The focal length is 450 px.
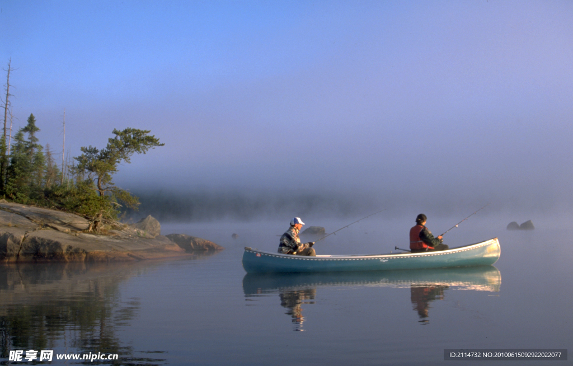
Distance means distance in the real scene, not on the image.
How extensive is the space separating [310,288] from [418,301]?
3423mm

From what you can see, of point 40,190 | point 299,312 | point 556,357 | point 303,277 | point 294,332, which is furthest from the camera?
point 40,190

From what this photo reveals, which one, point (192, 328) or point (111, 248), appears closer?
point (192, 328)

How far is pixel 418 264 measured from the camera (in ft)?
52.1

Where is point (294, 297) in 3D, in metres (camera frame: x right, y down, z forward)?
(0.21, 2.90, 11.32)

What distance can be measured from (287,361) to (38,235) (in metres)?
17.7

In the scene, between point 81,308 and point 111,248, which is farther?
point 111,248

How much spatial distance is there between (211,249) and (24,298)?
17.0m

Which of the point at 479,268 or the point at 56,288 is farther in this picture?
the point at 479,268

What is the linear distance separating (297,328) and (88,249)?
15535mm

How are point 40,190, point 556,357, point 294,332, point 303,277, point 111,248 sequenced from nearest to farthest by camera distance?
point 556,357 → point 294,332 → point 303,277 → point 111,248 → point 40,190

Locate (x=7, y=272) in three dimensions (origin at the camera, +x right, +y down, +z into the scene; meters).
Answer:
(-10.47, 3.35, 16.77)

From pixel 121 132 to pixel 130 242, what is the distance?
20.4 ft

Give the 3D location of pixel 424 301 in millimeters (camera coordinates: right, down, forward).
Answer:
(3189, 2736, 10328)

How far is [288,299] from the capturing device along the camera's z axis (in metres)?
11.1

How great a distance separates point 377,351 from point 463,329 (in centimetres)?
203

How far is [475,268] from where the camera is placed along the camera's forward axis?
1639 cm

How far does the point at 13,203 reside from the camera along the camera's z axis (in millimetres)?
23266

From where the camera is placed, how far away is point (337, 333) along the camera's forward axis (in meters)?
7.65

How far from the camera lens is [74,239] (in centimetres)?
2081

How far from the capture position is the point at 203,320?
8.70m

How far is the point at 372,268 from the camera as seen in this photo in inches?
619

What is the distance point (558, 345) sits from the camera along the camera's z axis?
6949 mm
